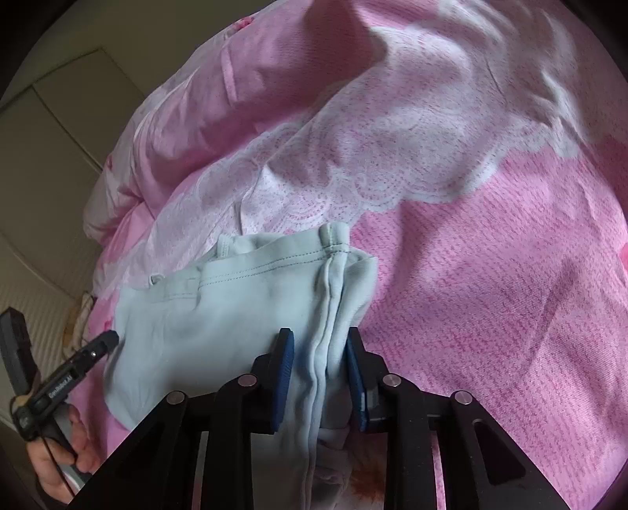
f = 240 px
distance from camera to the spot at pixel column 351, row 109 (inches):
5
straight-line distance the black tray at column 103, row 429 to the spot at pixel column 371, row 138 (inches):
not in this picture
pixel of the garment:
column 216, row 314
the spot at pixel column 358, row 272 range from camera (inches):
4
